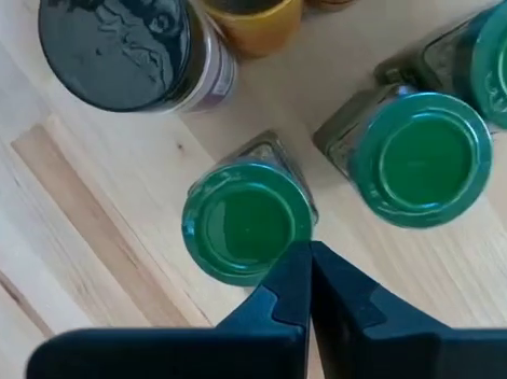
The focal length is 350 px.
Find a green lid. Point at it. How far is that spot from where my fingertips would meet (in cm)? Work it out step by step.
Where the fingertips would meet: at (310, 253), depth ≈ 10.9 cm
Green lid: at (422, 159), depth ≈ 11.2 cm
Forward = object depth - fingertip depth = 11.2 - 10.9 = 0.3 cm
Right of the fingertips ≈ 3.6 cm
Down from the fingertips ≈ -3.0 cm
Total distance = √(forward² + right² + down²) = √(0.3² + 3.6² + (-3.0)²) = 4.7 cm
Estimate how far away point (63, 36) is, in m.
0.10
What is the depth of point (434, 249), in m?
0.23
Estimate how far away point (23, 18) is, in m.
0.24
